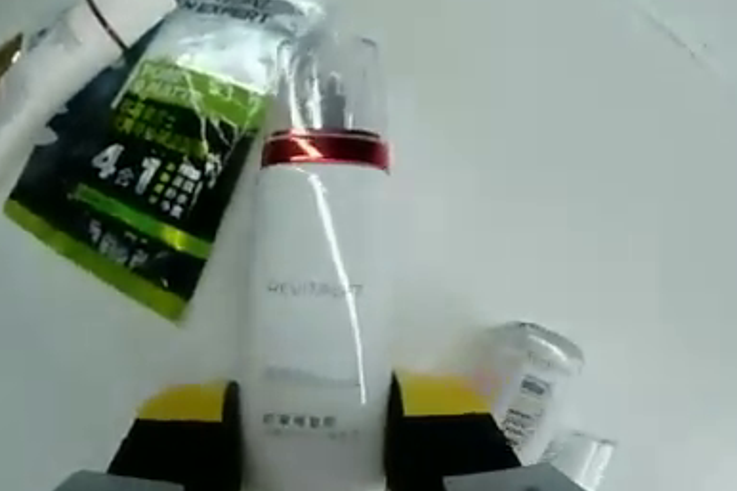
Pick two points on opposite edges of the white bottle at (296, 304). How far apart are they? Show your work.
Actual size ≈ 3.8 cm
Opposite edges: (243, 304), (388, 304)
Apparent size = 388 - 243 = 145 px
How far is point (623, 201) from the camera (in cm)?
13.6
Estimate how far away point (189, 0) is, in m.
0.187
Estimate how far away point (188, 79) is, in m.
0.169
